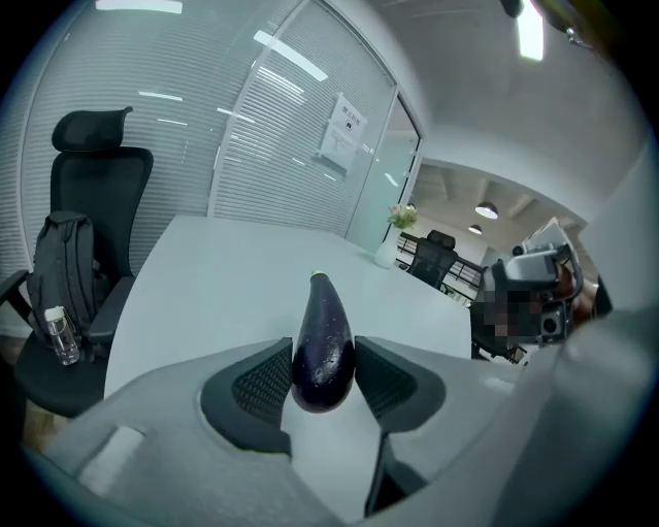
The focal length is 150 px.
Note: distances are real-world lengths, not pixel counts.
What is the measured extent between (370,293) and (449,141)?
103.88 inches

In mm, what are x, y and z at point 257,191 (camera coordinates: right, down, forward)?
(-395, -397, 762)

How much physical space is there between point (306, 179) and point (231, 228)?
590mm

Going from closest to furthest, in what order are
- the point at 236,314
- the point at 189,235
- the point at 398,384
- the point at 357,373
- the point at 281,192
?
the point at 398,384 < the point at 357,373 < the point at 236,314 < the point at 189,235 < the point at 281,192

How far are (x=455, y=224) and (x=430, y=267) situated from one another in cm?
388.9

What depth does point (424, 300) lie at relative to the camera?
1.697ft

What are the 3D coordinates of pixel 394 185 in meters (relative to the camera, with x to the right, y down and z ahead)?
(0.819, -0.987, 1.758)

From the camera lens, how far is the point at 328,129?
2.729 ft

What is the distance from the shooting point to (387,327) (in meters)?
0.309

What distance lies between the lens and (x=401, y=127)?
4.528 ft

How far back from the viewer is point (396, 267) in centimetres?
85.8

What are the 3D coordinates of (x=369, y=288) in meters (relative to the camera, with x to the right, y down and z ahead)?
(0.124, 0.077, 0.470)

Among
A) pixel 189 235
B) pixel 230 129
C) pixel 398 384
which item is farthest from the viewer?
pixel 230 129

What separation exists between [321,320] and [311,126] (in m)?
1.106

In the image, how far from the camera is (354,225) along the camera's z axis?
1486 millimetres

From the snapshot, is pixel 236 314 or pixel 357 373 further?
pixel 236 314

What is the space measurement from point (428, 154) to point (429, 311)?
7.995ft

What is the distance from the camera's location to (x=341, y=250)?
80.8cm

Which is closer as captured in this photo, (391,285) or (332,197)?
(391,285)

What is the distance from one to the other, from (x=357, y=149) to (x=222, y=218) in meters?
1.107

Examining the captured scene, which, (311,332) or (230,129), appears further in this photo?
(230,129)

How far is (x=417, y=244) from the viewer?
1.840m

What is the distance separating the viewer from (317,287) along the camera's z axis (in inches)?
5.74
